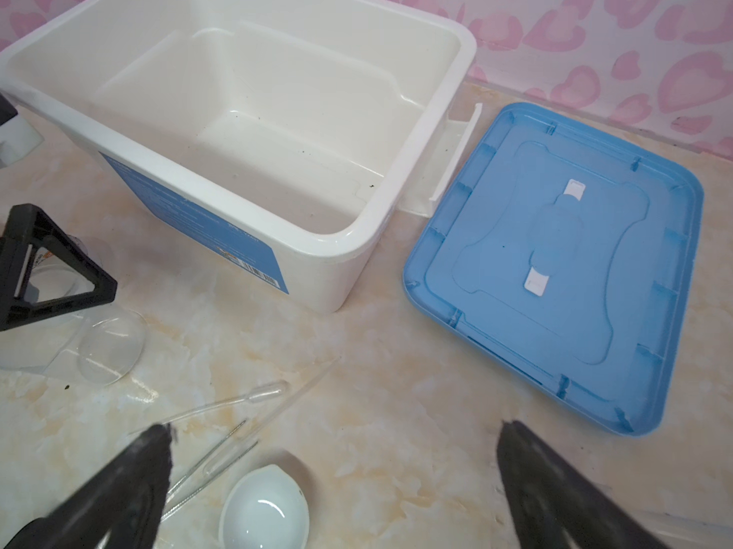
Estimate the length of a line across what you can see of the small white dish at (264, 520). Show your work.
Actual size ~ 6.3 cm
Edges: (224, 506), (307, 506)
Apparent size = 307 - 224 = 83 px
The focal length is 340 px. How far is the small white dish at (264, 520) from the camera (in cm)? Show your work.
Depth = focal length * actual size / apparent size = 340 * 6.3 / 83 = 25.8 cm
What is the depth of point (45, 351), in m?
0.33
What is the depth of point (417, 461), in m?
0.28
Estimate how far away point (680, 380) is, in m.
0.31
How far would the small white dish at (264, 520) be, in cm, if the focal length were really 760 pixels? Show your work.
Depth = focal length * actual size / apparent size = 760 * 6.3 / 83 = 57.7 cm
